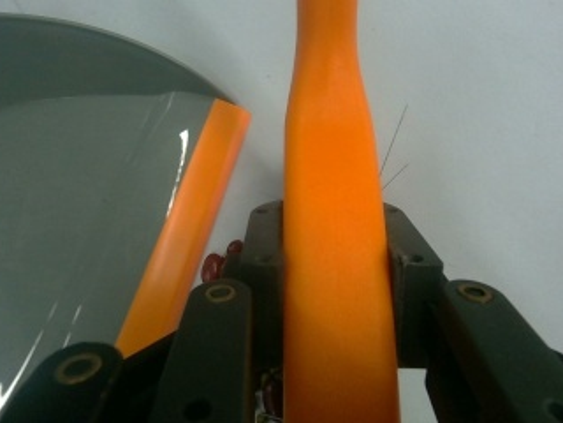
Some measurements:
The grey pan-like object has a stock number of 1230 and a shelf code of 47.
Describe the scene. A dark gripper holds a long, smooth orange object above a white surface. To the left is a grey pan-like object with an orange strip along its edge. A few small reddish-brown items and a couple of thin hair-like strands lie on the surface.
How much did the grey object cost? I can't tell its price from the photo.
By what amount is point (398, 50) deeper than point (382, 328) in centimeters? 10.9
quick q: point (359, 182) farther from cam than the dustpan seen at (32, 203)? no
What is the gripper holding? A long orange handle-like object
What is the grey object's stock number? 1230
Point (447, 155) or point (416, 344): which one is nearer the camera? point (416, 344)
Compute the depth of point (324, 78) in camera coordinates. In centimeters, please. 10.1
